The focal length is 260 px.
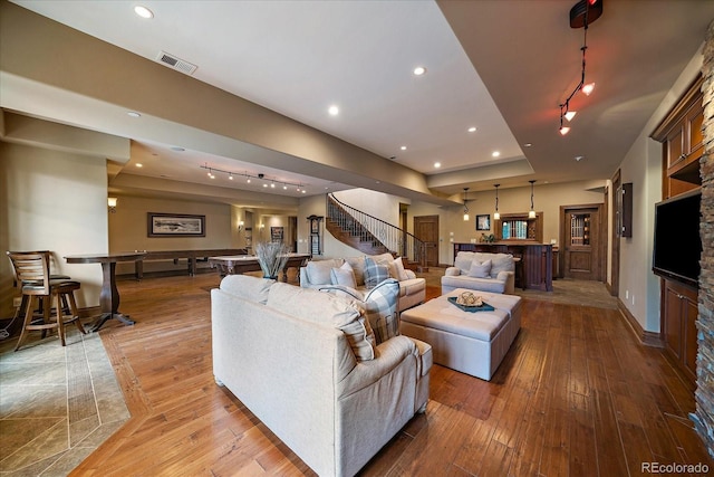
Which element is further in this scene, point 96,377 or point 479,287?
point 479,287

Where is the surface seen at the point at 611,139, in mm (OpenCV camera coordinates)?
(3535, -1377, 3662)

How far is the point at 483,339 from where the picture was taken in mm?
2486

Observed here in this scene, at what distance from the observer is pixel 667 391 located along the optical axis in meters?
2.31

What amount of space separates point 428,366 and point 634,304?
394 cm

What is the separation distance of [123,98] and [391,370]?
10.7ft

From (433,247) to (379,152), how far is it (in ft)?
19.7

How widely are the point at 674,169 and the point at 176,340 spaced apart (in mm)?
6057

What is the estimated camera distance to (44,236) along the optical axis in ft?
13.3

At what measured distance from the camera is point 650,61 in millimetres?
2074

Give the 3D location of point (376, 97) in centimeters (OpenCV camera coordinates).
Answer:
(23, -168, 316)

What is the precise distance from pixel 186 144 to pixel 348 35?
2501mm

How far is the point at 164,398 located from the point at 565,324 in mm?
5092

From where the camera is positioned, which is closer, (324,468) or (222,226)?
(324,468)

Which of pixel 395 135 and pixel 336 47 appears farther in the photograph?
pixel 395 135

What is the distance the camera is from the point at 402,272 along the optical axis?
17.1 feet

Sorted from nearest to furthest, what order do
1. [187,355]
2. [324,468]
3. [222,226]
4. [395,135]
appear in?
[324,468]
[187,355]
[395,135]
[222,226]

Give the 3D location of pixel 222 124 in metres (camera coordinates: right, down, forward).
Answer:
(-1.55, -1.32, 3.05)

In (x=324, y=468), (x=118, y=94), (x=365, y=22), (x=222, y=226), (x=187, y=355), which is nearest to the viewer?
(x=324, y=468)

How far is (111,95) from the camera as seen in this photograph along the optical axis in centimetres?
239

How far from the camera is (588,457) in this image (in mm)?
1632

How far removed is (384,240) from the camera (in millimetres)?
10273

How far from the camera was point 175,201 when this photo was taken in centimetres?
910
